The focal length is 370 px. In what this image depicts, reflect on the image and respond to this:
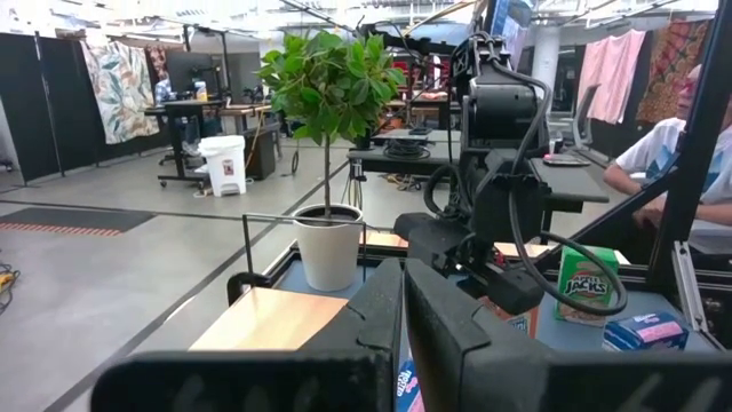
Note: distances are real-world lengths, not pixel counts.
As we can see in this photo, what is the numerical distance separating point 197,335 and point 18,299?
46.81 inches

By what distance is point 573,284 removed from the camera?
0.581 m

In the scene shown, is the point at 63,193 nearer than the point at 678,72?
No

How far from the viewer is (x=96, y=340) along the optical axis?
1763mm

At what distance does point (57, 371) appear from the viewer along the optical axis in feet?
5.197

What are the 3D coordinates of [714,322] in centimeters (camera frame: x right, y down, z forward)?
(62.9, 20.5, 66.9)

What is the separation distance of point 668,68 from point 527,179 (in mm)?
4468

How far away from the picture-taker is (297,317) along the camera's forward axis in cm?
54.9

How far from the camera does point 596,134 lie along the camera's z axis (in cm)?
446.3

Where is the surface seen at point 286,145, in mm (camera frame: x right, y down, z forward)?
(-1233, -948, 5539)

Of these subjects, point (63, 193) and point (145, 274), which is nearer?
point (145, 274)

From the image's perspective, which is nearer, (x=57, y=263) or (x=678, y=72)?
(x=57, y=263)

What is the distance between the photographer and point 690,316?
0.591 m

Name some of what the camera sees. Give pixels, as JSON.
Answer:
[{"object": "person", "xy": [655, 149]}]

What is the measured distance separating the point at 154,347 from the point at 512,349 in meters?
2.049

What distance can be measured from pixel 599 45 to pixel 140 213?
5.014 metres

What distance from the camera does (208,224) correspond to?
3080 millimetres

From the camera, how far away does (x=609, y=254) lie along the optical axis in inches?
22.07
